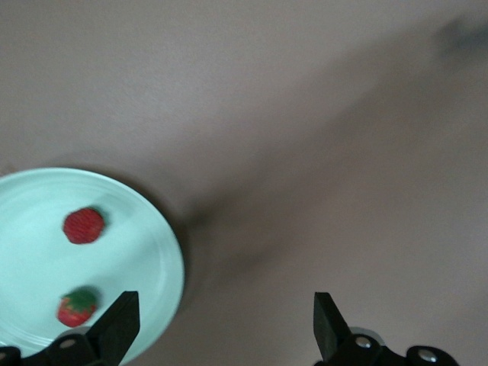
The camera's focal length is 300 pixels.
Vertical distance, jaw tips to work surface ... 14.2 cm
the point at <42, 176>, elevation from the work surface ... 1.6 cm
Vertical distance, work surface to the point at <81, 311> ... 3.0 cm
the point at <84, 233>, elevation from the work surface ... 3.1 cm
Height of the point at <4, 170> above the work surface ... 0.0 cm
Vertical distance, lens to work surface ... 29.2 cm
